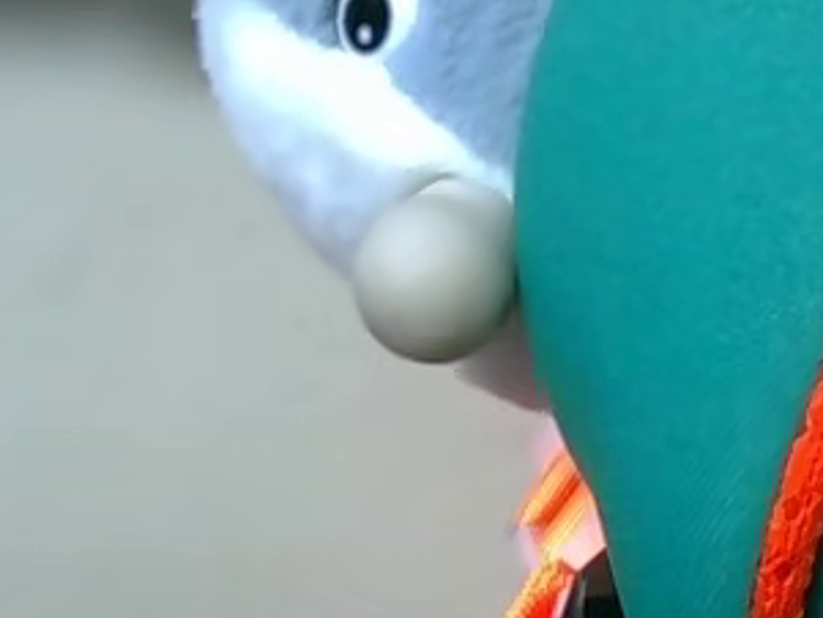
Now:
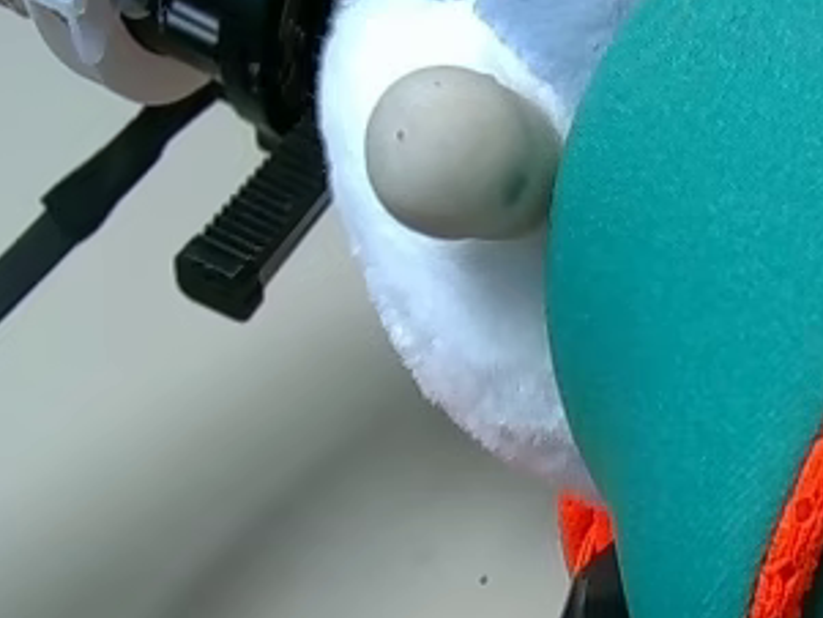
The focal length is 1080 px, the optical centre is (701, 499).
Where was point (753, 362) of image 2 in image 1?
moved
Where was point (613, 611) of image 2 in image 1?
on the gripper
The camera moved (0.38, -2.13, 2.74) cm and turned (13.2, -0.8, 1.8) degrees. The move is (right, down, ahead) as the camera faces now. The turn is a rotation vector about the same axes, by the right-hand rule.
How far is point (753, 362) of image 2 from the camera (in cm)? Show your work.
In image 1: it moved, so can't triangulate
Depth ≈ 7.6 cm
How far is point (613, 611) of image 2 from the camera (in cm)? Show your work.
In image 1: it moves with the camera, so can't triangulate
Depth ≈ 10.3 cm
